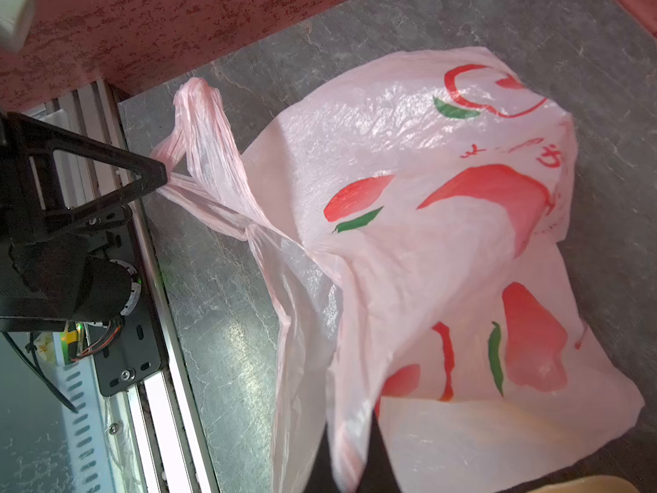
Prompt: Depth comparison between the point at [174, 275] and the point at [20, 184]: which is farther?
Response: the point at [174, 275]

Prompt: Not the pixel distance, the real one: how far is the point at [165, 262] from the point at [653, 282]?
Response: 0.550 metres

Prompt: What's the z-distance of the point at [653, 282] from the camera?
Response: 0.296 metres

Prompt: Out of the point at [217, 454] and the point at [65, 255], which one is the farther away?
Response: the point at [217, 454]

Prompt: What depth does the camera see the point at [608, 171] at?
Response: 0.330 metres

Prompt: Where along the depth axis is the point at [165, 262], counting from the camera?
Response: 0.373 metres

